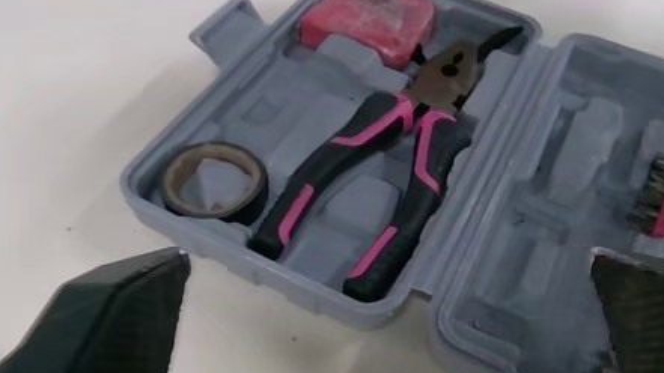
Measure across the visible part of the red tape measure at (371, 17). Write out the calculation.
Physical span ≈ 6.0 cm
Opposite edges: (317, 3), (429, 32)
Apparent span = √((429 − 317)² + (32 − 3)²) = 116 px
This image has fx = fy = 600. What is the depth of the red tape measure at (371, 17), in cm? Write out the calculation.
Depth = focal length × physical span / apparent span = 600 × 6.0 / 116 = 31.0 cm
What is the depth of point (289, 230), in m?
0.225
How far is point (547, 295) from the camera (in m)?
0.226
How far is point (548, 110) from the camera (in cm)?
27.8
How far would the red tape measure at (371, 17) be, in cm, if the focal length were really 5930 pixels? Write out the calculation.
Depth = focal length × physical span / apparent span = 5930 × 6.0 / 116 = 306.7 cm
